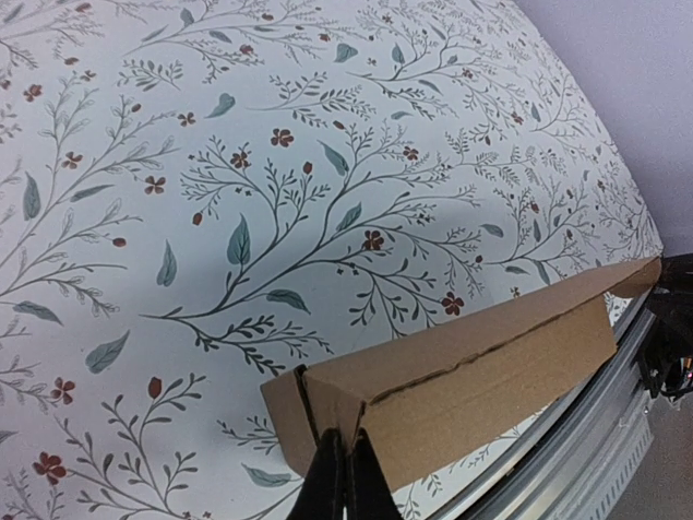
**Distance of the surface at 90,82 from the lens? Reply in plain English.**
I'd say 20.5cm.

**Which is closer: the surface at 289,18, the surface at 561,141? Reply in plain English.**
The surface at 289,18 is closer to the camera.

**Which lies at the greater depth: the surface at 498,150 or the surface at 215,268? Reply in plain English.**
The surface at 498,150 is further away.

